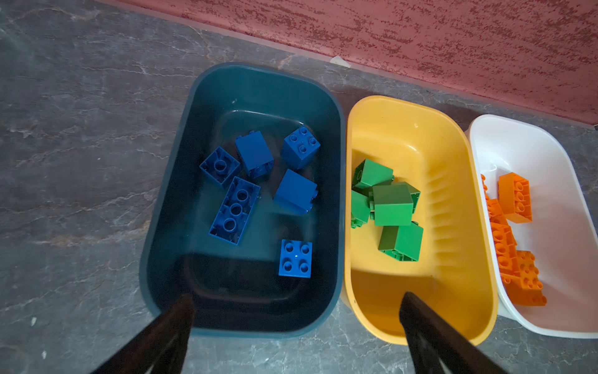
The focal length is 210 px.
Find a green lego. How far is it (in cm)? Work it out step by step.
Position in the image: (393, 203)
Edges: (391, 185), (394, 225)
Span in pixels = √((394 − 391)² + (225 − 185)²) = 40 px
Physical span ≈ 4.3 cm
Depth = focal length × physical span ÷ span in pixels = 210 × 4.3 ÷ 40 = 22.6 cm
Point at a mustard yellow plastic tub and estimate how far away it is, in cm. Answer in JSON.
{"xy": [401, 134], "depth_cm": 30.6}
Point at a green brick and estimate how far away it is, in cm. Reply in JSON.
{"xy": [372, 174], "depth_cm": 26.0}
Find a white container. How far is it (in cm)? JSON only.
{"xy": [511, 146], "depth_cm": 32.6}
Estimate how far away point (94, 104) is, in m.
0.254
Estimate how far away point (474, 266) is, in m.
0.231
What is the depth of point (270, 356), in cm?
21.5
